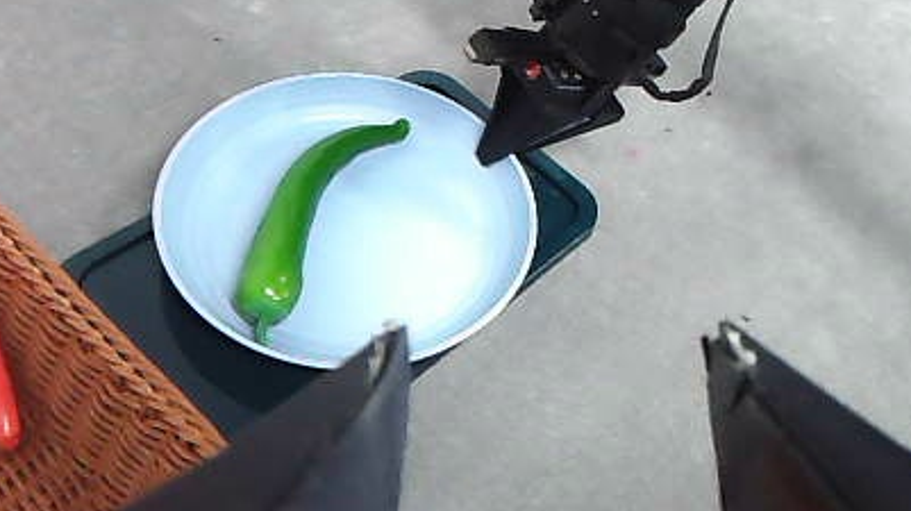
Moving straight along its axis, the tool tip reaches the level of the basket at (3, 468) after 26.1 centimeters.
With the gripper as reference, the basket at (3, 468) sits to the left.
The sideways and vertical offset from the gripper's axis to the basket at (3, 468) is 24.4 centimeters left and 21.7 centimeters down.
